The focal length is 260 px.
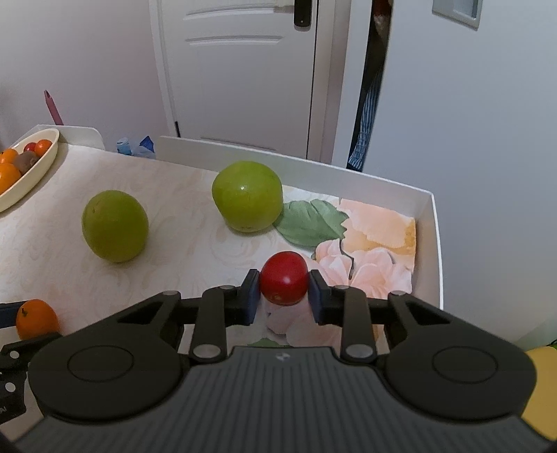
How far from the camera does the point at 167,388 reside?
0.043 meters

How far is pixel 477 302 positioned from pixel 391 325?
1.143ft

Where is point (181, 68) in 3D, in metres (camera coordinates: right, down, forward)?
(-0.500, -0.746, 1.033)

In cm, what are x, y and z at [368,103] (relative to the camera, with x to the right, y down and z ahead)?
(7.8, -10.9, 21.3)

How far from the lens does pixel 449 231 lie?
233mm

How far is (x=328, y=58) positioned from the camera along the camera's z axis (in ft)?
2.649

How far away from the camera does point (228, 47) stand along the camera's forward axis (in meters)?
0.899

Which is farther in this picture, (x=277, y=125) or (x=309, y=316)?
(x=277, y=125)

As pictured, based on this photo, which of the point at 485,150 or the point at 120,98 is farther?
the point at 120,98

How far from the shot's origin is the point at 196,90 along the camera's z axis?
1.102m

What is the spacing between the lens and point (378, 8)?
0.152 m

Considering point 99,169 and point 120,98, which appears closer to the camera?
point 99,169

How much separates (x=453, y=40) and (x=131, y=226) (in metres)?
0.257

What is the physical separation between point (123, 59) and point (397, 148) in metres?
1.262

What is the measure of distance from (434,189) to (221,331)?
0.215m

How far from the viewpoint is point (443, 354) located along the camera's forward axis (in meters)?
0.050

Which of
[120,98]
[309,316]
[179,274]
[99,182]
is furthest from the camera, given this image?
[120,98]

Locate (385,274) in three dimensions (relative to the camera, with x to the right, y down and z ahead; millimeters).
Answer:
(66, 35, 156)

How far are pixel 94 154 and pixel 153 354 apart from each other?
329 millimetres

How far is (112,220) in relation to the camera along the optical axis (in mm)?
144

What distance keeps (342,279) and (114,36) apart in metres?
1.301

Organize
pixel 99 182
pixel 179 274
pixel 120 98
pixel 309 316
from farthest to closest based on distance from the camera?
pixel 120 98, pixel 99 182, pixel 179 274, pixel 309 316

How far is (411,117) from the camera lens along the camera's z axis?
17.2 cm
